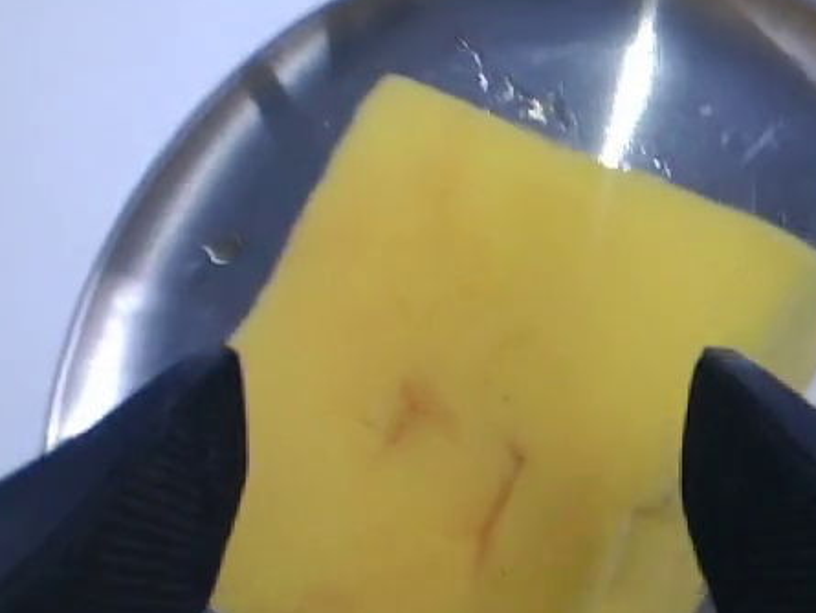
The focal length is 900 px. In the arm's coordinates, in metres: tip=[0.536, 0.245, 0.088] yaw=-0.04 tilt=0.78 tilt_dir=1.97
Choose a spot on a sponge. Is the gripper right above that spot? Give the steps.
Sponge: pixel (510, 334)
Going straight down, the gripper lands at: (552, 475)
Offset right in the image ≈ -0.008 m
Offset up in the image ≈ 0.026 m
Image right, in the arm's axes = (cos(yaw), sin(yaw)) = (cos(-0.04), sin(-0.04)) = (0.999, -0.040)
Image up, in the arm's axes = (-sin(yaw), cos(yaw)) = (0.040, 0.999)
Move = offset right × image right + offset up × image up = -0.008 × (0.999, -0.040) + 0.026 × (0.040, 0.999) = (-0.007, 0.026) m
Target = tip + move = (0.536, 0.245) + (-0.007, 0.026) = (0.529, 0.271) m
Length of the move = √((-0.007)² + 0.026²) = 0.027 m
Lined up (within 0.02 m)? 0.027 ≥ 0.02, so no
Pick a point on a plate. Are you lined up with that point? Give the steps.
Plate: pixel (145, 279)
Going straight down, the gripper lands at: (552, 475)
Offset right in the image ≈ -0.142 m
Offset up in the image ≈ 0.060 m
Image right, in the arm's axes = (cos(yaw), sin(yaw)) = (cos(-0.04), sin(-0.04)) = (0.999, -0.040)
Image up, in the arm's axes = (-sin(yaw), cos(yaw)) = (0.040, 0.999)
Move = offset right × image right + offset up × image up = -0.142 × (0.999, -0.040) + 0.060 × (0.040, 0.999) = (-0.139, 0.066) m
Target = tip + move = (0.536, 0.245) + (-0.139, 0.066) = (0.397, 0.311) m
Length of the move = √((-0.139)² + 0.066²) = 0.154 m
Lined up (within 0.02 m)? 0.154 ≥ 0.02, so no
